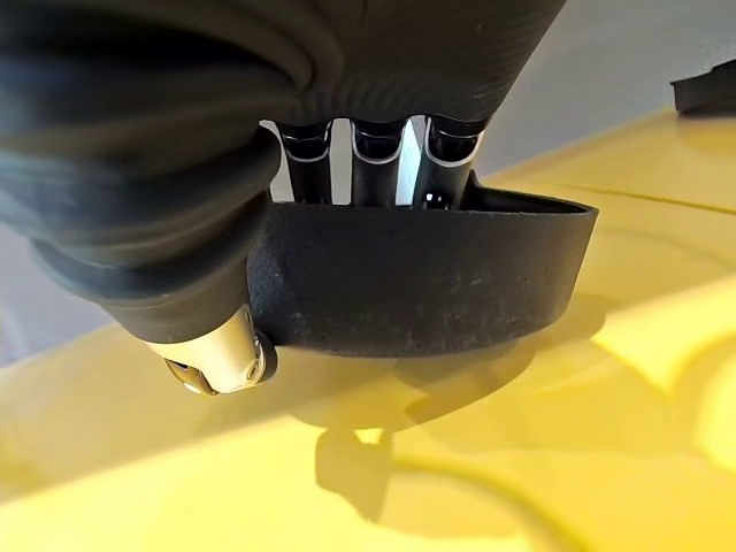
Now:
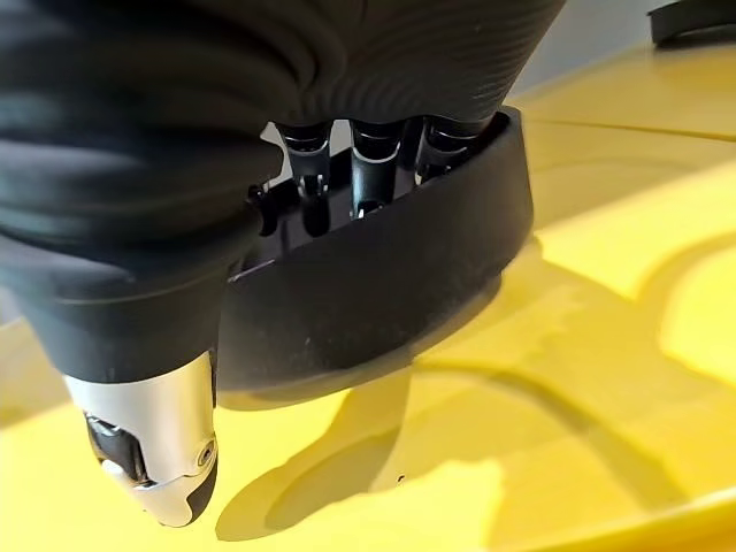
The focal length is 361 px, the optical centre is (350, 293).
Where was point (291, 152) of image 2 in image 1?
on the gripper
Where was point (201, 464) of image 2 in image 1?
on the gripper
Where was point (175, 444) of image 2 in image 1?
on the gripper
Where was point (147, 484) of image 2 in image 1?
on the gripper
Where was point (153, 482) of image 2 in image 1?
on the gripper
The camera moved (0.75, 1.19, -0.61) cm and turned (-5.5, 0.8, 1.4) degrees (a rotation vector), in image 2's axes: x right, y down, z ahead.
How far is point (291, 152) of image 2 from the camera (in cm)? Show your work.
In image 1: it moves with the camera, so can't triangulate
Depth by eye ~ 14.2 cm
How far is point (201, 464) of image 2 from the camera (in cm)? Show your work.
In image 1: it moves with the camera, so can't triangulate
Depth by eye ~ 9.0 cm
